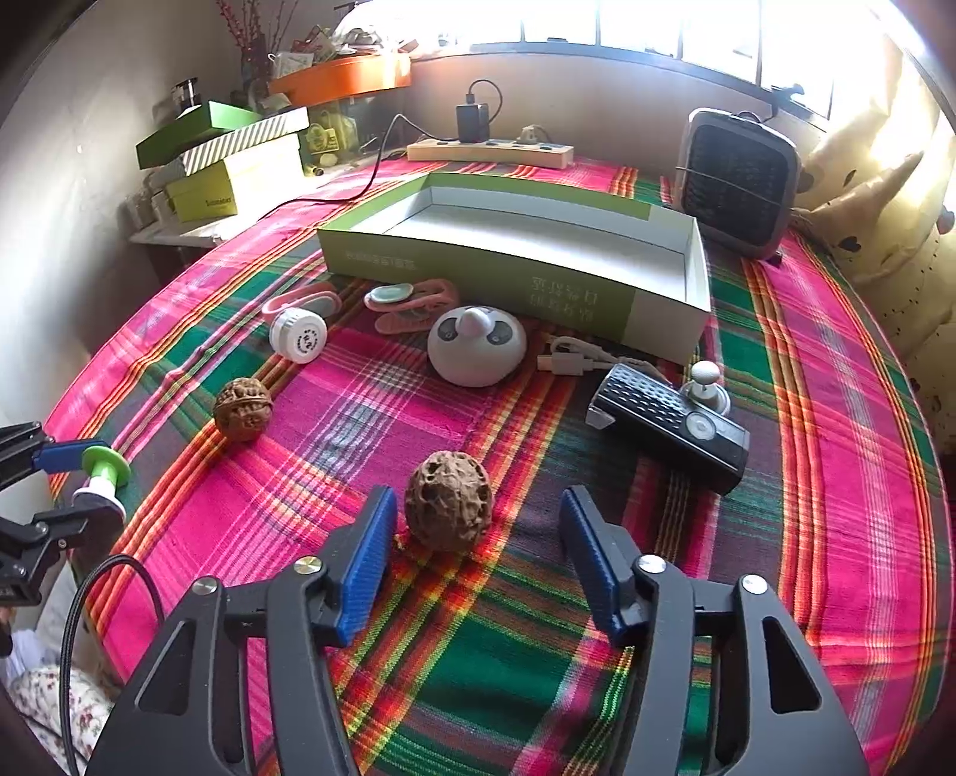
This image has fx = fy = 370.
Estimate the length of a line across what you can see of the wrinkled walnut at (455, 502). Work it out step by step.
Real size ≈ 2.7 cm
Edge pixels: (405, 496), (492, 507)
Size in pixels = sqrt((492 - 405)^2 + (507 - 496)^2) = 88 px
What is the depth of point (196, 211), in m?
0.45
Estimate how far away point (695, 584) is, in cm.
6.7
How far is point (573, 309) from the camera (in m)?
0.18
